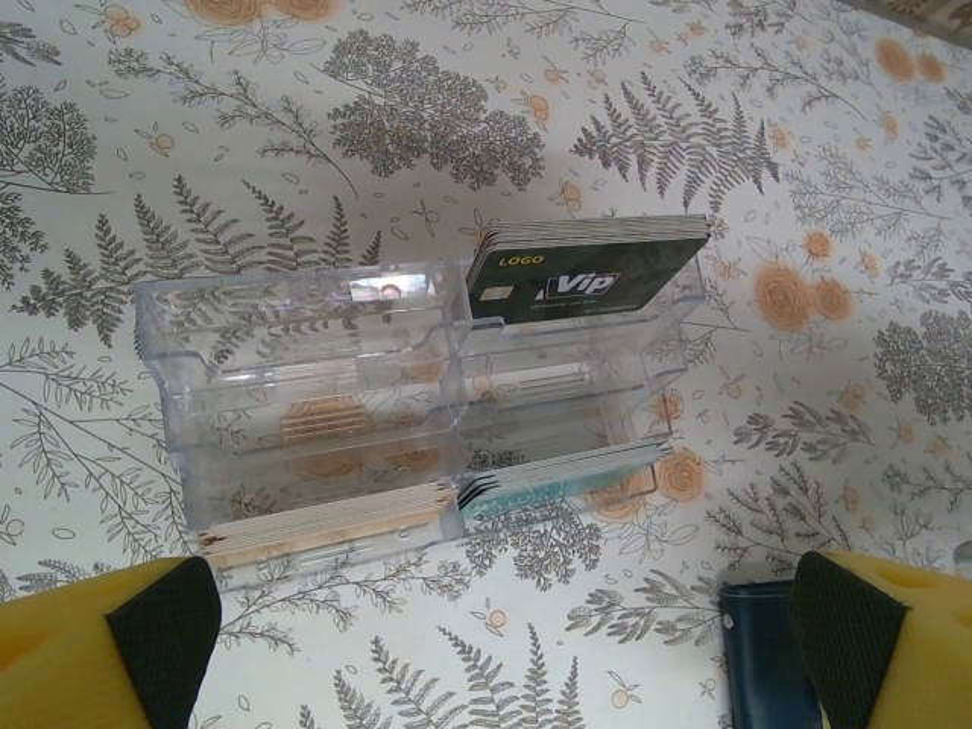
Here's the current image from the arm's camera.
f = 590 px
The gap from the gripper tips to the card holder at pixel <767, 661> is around 27.1cm.
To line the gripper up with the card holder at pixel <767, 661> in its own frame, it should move 13.7cm to the right and 19.2cm down.
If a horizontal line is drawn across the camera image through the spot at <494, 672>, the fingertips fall above it.
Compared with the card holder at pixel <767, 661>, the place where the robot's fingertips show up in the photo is higher.
